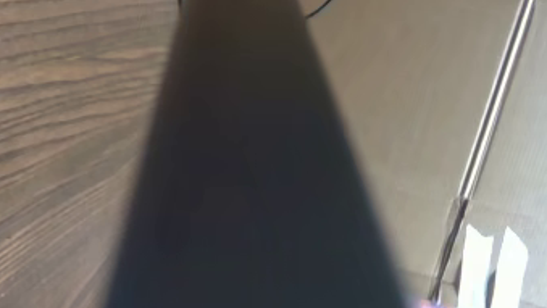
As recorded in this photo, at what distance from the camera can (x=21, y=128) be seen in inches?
9.21

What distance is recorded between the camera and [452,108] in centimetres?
96.4

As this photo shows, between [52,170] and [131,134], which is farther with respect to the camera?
[131,134]

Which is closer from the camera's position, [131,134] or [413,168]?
[131,134]

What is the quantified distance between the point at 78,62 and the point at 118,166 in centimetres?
12.0

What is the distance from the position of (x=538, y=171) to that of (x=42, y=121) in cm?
94.1

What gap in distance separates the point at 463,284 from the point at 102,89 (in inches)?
36.81

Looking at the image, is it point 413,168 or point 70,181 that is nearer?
point 70,181

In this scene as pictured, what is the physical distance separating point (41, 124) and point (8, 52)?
50mm

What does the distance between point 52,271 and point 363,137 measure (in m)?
0.76

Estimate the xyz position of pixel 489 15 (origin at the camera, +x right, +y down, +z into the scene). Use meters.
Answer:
(0.370, -0.240, 0.910)

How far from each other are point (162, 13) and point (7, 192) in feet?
0.64

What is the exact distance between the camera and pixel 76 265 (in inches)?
13.52

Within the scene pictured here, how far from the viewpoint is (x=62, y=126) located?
271 mm

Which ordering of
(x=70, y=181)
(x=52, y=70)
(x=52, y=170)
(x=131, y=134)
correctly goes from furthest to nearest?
(x=131, y=134) > (x=70, y=181) > (x=52, y=170) > (x=52, y=70)

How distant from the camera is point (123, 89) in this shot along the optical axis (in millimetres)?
344

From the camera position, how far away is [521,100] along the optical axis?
3.109 feet

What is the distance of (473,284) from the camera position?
106.1cm

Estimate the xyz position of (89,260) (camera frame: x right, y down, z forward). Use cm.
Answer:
(-12.9, 7.4, 36.5)

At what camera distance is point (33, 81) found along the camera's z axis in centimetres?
23.2

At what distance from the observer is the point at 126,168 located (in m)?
0.39

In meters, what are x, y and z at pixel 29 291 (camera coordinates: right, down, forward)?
(-0.135, 0.075, 0.286)

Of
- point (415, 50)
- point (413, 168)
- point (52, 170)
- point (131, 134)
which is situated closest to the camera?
point (52, 170)
